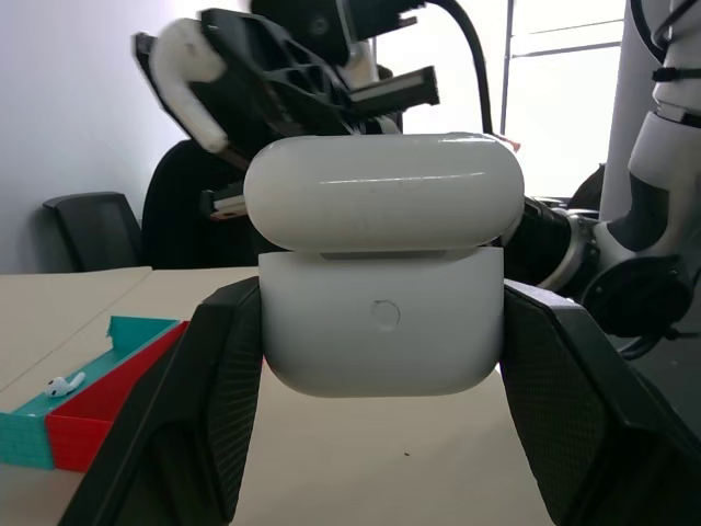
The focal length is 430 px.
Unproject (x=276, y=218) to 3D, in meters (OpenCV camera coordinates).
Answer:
(-0.013, -0.008, 0.079)

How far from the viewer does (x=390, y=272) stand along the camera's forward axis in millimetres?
82

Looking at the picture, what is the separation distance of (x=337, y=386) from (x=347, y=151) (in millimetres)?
46

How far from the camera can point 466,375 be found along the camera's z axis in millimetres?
83

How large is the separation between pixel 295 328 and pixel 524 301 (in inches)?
1.74

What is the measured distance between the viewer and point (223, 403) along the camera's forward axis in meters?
0.066

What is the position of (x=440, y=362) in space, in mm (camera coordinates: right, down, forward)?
(17, 19, 83)

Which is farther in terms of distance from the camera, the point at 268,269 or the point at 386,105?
the point at 386,105

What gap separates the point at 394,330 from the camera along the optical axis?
0.272 feet

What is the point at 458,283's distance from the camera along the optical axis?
81 mm

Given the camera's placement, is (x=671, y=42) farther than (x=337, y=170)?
Yes

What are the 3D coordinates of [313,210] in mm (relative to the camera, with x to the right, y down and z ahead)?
(-6, -9, 76)

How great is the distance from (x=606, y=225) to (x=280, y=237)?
1.026ft

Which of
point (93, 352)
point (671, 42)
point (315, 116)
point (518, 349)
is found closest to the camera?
point (518, 349)

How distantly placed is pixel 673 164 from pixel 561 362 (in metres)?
0.275

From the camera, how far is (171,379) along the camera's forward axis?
2.46 inches

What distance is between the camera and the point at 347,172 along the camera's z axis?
7.6cm

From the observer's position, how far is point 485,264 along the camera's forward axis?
83 mm

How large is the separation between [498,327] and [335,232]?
38mm

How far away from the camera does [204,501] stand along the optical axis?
6.4 centimetres

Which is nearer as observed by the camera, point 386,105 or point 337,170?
point 337,170

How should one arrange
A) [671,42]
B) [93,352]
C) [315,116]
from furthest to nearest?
[93,352] → [671,42] → [315,116]

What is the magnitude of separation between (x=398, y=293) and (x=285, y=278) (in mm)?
22
